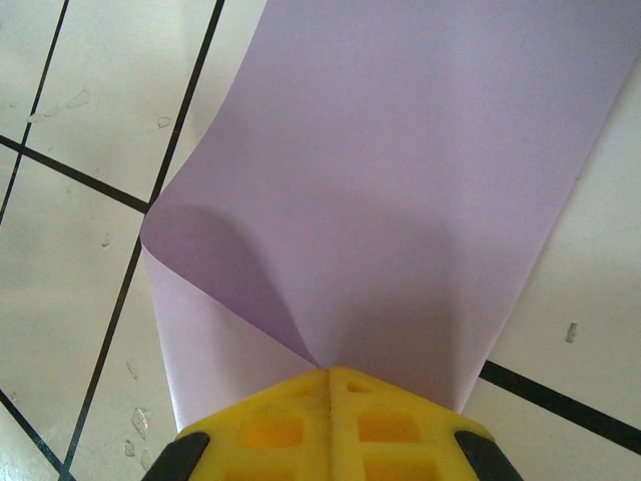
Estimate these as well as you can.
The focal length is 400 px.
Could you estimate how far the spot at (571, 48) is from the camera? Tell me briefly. 80 mm, roughly.
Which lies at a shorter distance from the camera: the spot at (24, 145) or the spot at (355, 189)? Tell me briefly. That's the spot at (355, 189).
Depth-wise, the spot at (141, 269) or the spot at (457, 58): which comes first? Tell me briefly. The spot at (457, 58) is closer to the camera.
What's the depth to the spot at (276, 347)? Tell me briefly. 101 mm, roughly.
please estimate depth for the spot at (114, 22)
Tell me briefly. It's roughly 158 mm from the lens.
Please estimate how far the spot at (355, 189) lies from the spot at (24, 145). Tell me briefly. About 173 mm apart.
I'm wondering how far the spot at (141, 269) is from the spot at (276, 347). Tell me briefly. Roughly 62 mm.
